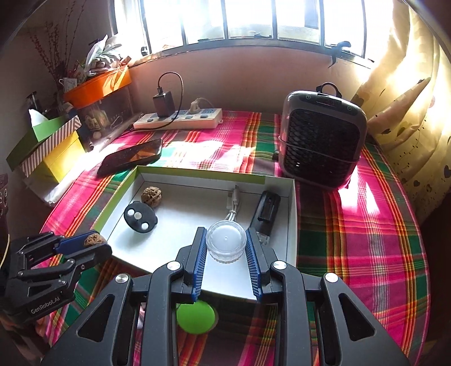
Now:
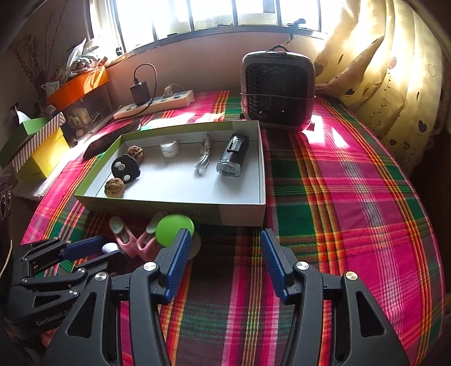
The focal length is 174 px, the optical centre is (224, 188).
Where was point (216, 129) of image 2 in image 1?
[246, 180]
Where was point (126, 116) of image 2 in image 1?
[147, 128]
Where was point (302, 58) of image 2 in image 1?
[358, 113]
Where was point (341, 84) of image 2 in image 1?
[379, 123]
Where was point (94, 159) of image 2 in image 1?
[109, 181]
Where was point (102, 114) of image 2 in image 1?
[122, 118]
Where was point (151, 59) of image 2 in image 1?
[179, 64]
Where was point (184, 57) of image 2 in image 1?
[215, 68]
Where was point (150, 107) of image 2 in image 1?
[174, 123]
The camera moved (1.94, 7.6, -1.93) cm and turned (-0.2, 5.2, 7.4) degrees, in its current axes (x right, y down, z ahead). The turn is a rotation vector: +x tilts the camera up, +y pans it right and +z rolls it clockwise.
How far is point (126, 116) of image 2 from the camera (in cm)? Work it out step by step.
In image 1: (147, 128)
Lens distortion: too large to triangulate
Estimated depth ≈ 42.4 cm
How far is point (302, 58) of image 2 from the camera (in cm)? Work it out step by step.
In image 1: (358, 113)
Lens distortion: too large to triangulate
Estimated depth ≈ 17.4 cm
